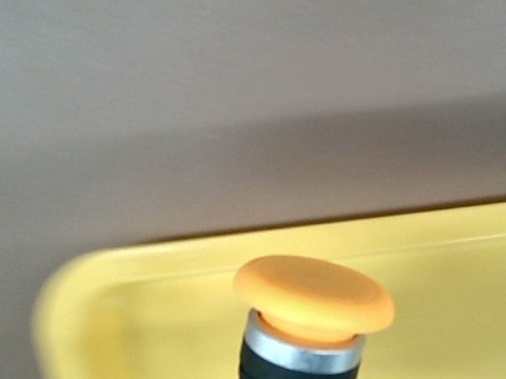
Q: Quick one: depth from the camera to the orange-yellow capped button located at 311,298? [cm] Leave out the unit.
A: 12.8
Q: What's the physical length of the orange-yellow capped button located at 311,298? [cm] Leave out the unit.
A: 3.9
